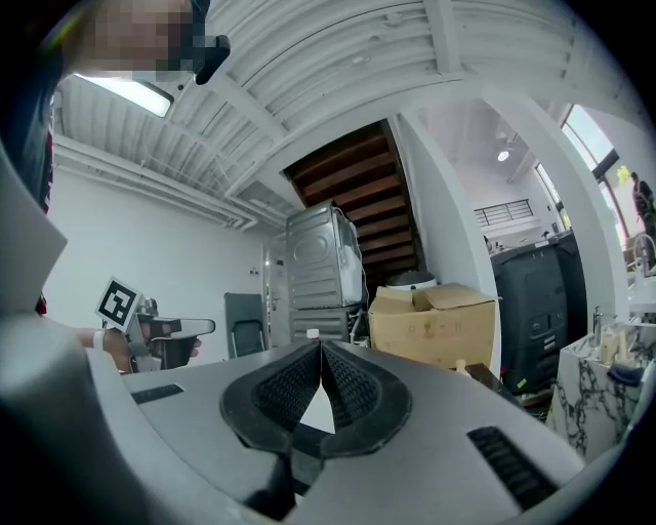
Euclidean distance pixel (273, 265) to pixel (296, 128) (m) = 2.223
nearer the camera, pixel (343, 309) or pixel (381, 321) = pixel (381, 321)
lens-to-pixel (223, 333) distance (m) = 1.821
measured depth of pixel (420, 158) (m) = 1.052
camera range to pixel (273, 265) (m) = 2.814
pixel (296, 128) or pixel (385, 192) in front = pixel (296, 128)
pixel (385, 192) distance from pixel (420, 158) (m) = 0.690
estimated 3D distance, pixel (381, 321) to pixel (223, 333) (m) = 2.195
